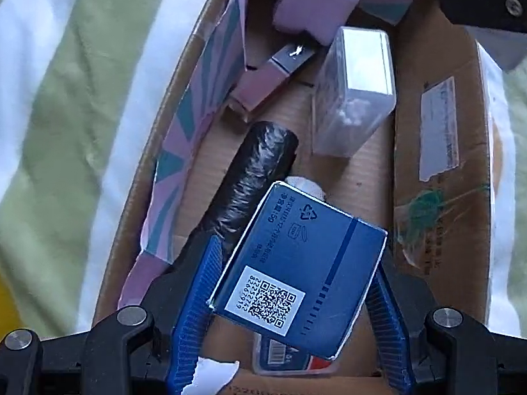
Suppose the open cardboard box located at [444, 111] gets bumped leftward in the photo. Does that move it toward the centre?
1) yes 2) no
1)
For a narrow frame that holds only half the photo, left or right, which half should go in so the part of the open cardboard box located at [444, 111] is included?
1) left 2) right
2)
